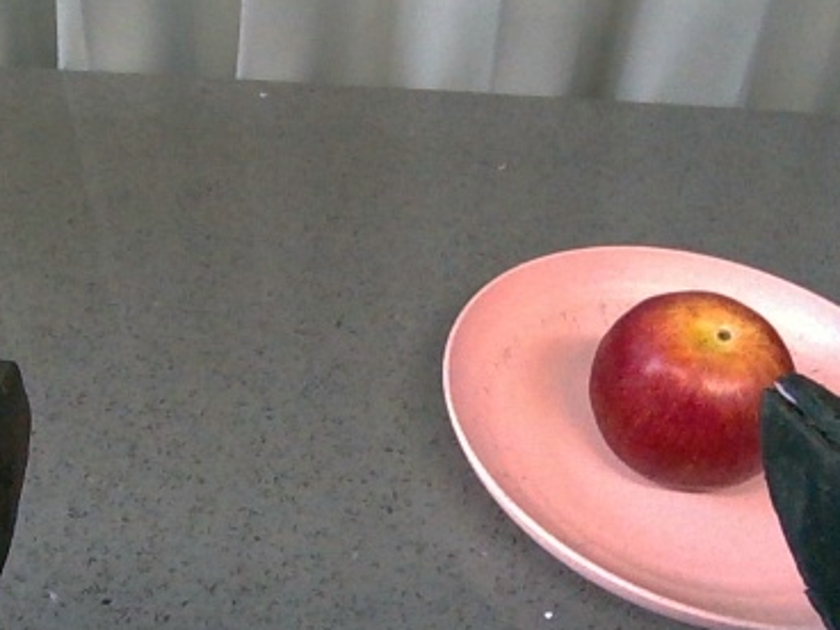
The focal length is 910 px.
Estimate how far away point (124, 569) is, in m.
0.36
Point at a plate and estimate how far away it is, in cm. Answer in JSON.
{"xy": [626, 537], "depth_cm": 36.5}
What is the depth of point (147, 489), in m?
0.39
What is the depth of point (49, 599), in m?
0.35
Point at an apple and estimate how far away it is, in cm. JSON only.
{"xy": [685, 361], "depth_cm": 35.4}
